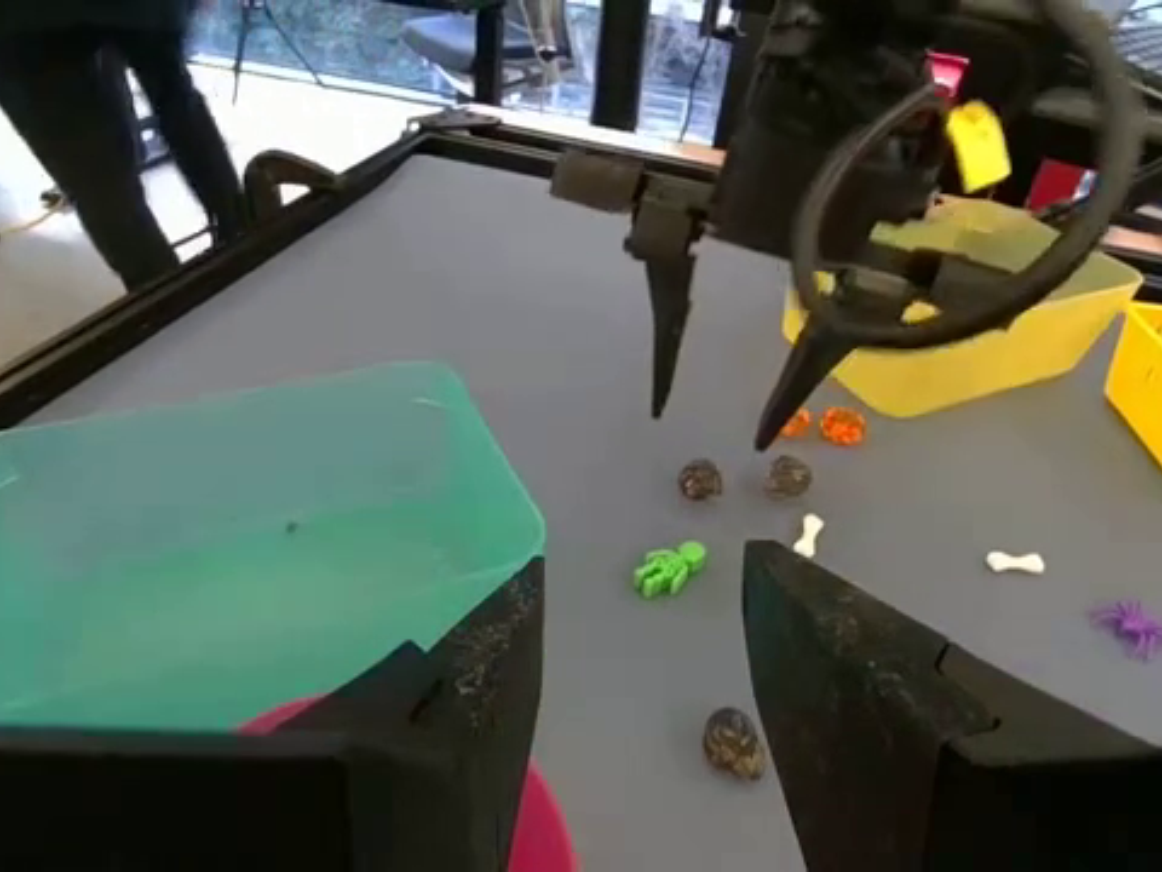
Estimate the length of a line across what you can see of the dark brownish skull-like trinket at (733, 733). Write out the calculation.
Real span ≈ 2.2 cm
Edges: (733, 708), (733, 773)
Apparent span = 773 − 708 = 65 px
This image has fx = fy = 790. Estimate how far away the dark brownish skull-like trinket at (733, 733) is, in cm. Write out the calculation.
Distance from the camera = focal length × real span / apparent span = 790 × 2.2 / 65 = 26.7 cm
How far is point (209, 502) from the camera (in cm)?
33.4
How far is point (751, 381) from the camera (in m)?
0.465
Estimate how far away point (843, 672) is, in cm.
7.5
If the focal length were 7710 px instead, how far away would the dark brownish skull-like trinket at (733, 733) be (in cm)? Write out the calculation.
Distance from the camera = focal length × real span / apparent span = 7710 × 2.2 / 65 = 261.0 cm
